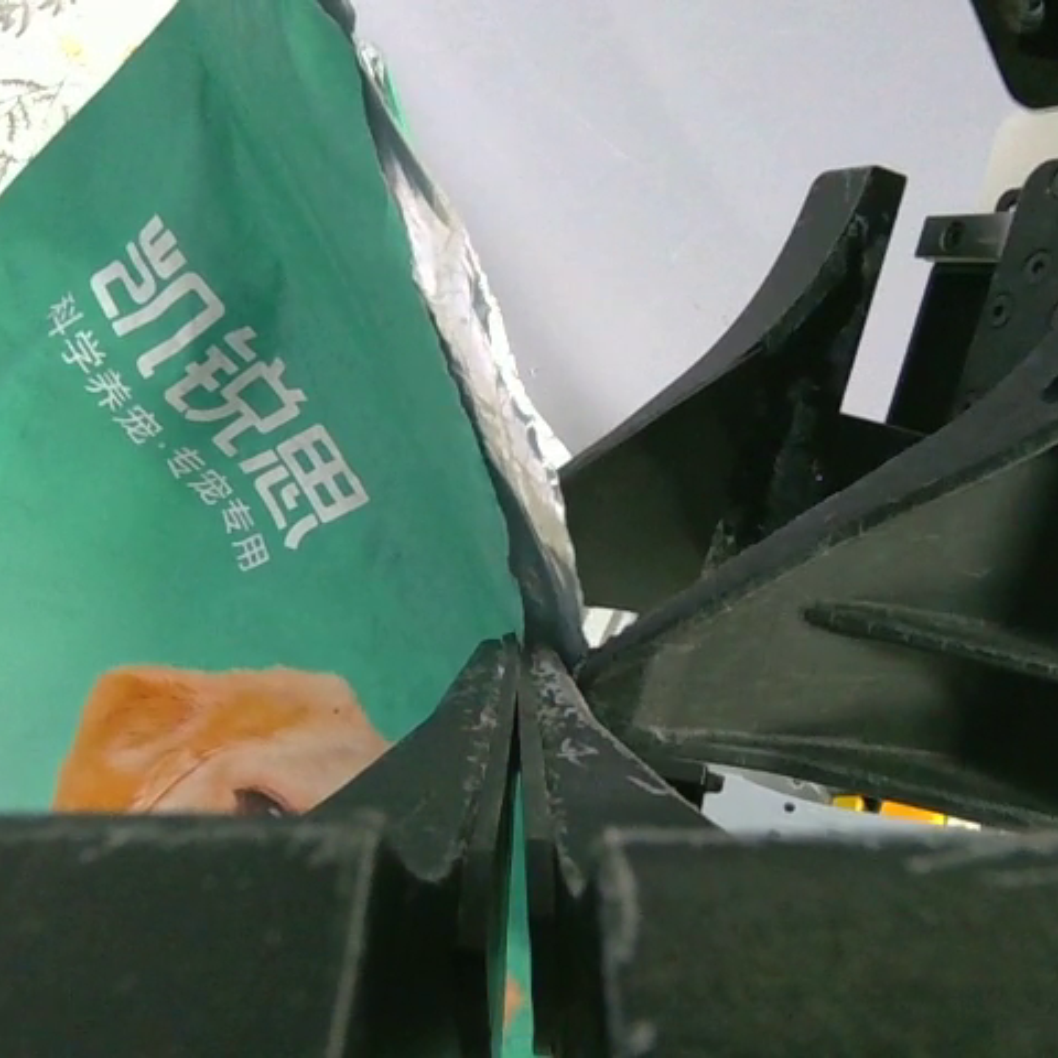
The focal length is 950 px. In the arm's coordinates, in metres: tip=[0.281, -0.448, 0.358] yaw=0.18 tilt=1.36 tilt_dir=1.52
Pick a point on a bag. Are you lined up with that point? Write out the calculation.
Bag: pixel (150, 560)
Spot straight below the gripper: (515, 658)
Offset right in the image ≈ -0.034 m
Offset up in the image ≈ 0.024 m
Image right, in the arm's axes = (cos(yaw), sin(yaw)) = (cos(0.18), sin(0.18)) = (0.984, 0.179)
Image up, in the arm's axes = (-sin(yaw), cos(yaw)) = (-0.179, 0.984)
Move = offset right × image right + offset up × image up = -0.034 × (0.984, 0.179) + 0.024 × (-0.179, 0.984) = (-0.038, 0.018) m
Target = tip + move = (0.281, -0.448) + (-0.038, 0.018) = (0.243, -0.430) m
Length of the move = √((-0.038)² + 0.018²) = 0.042 m
Lined up (within 0.02 m)? 0.042 ≥ 0.02, so no
